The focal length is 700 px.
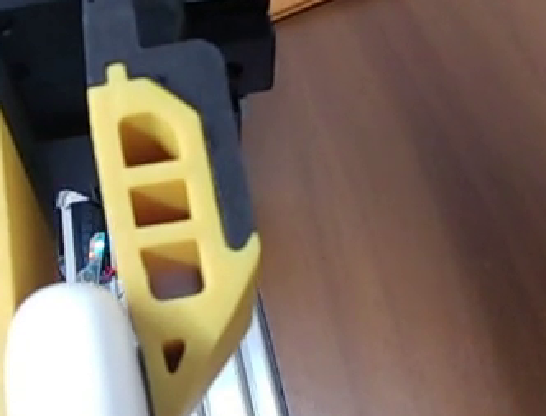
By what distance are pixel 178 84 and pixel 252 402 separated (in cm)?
29.3

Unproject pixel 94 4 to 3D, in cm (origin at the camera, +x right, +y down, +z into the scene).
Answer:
(-3.4, -4.0, 12.7)

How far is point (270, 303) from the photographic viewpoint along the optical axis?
0.41 m

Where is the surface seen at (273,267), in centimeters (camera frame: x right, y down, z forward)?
(0.0, 3.6, 42.8)

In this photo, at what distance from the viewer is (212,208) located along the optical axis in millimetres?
121

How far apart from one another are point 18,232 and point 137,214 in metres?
0.02

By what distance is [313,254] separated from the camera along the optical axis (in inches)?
16.67

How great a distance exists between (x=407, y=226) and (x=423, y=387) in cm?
10.0

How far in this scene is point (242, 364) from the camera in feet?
1.31

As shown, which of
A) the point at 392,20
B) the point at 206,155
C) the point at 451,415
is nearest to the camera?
the point at 206,155

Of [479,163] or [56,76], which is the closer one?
[56,76]

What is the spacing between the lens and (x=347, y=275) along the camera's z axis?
40.9 cm

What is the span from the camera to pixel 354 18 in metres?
0.51

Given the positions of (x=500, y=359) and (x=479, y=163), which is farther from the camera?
(x=479, y=163)

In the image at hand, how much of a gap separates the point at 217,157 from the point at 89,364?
4.4 cm

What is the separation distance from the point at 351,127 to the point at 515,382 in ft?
0.67

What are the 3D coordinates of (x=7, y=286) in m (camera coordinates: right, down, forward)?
(-0.046, 0.014, 0.114)

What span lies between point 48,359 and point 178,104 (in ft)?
0.17

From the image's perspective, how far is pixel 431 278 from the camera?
390 mm

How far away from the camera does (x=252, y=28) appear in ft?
0.52

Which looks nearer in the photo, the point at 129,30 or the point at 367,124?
the point at 129,30

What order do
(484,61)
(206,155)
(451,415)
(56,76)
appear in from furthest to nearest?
1. (484,61)
2. (451,415)
3. (56,76)
4. (206,155)

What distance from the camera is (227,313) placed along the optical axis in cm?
11.8
